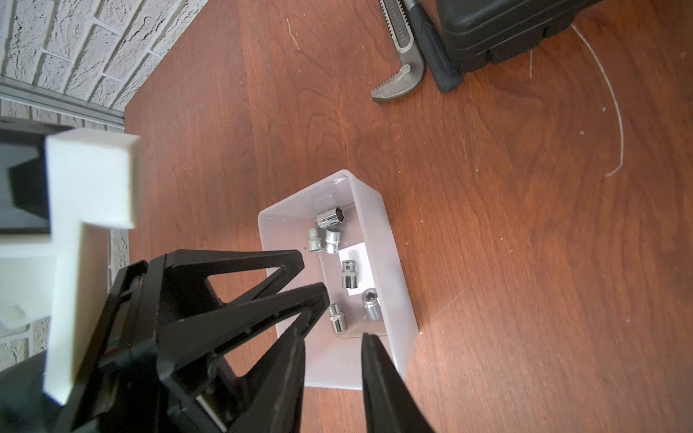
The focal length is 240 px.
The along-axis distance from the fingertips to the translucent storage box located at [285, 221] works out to 6.4 in.
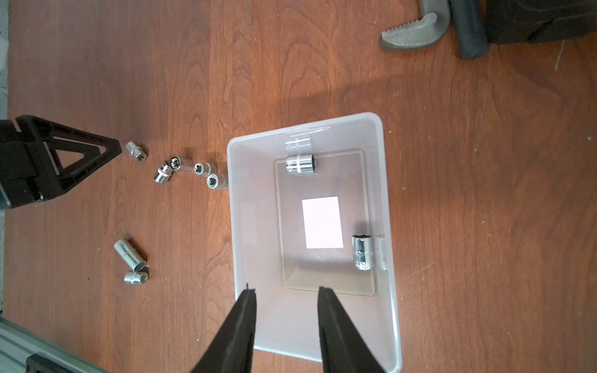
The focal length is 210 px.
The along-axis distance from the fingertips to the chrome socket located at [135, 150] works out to 8.0 in.
